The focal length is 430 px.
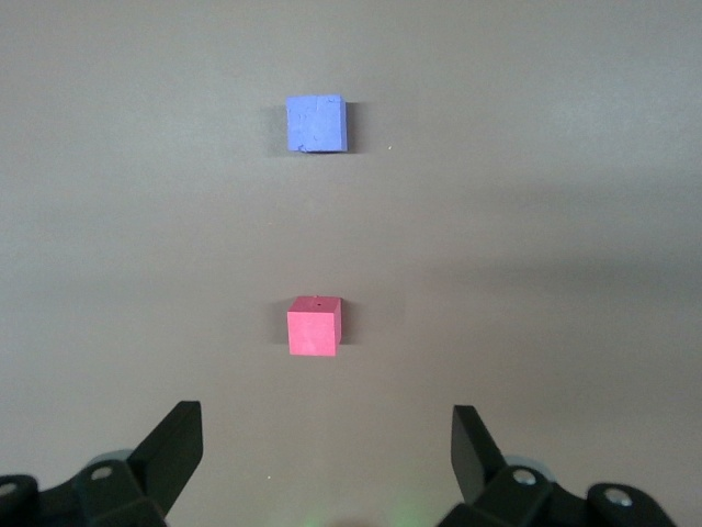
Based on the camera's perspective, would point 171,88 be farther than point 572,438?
No

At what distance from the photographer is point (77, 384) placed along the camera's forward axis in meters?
0.66

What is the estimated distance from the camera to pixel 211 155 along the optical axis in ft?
1.79

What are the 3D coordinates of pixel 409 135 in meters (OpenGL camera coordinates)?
(0.067, 0.162, -0.519)

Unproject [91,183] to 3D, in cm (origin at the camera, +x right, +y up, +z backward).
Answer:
(-35.6, 11.4, -57.1)

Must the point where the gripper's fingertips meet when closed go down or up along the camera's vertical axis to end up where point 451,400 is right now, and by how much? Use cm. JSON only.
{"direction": "down", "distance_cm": 12.5}

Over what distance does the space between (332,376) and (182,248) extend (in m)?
0.28

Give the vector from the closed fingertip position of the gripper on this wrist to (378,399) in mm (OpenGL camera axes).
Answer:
(46, -127, -450)

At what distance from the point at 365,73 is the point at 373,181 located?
0.421 feet

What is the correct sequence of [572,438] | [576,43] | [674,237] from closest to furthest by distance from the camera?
[576,43], [674,237], [572,438]

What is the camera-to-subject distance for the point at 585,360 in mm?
571

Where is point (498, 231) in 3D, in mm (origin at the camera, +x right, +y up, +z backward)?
(183, 47, -538)

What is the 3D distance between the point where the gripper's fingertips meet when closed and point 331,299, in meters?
0.41

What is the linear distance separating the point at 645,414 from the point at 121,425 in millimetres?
778

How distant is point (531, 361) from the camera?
57.8 cm

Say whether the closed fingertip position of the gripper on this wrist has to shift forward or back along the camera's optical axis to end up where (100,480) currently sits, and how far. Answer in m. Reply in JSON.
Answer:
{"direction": "back", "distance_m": 0.063}

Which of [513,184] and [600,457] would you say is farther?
[600,457]

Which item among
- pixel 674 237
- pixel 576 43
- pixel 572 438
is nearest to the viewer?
pixel 576 43

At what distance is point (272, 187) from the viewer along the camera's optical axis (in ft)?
1.80

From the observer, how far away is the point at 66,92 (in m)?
0.54

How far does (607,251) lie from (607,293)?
0.06 metres

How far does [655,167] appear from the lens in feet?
1.65

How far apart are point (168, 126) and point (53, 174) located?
18.1cm

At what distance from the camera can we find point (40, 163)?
569 mm

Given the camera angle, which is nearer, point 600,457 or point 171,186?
point 171,186

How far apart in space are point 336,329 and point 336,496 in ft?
1.01

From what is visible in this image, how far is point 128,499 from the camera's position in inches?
3.66
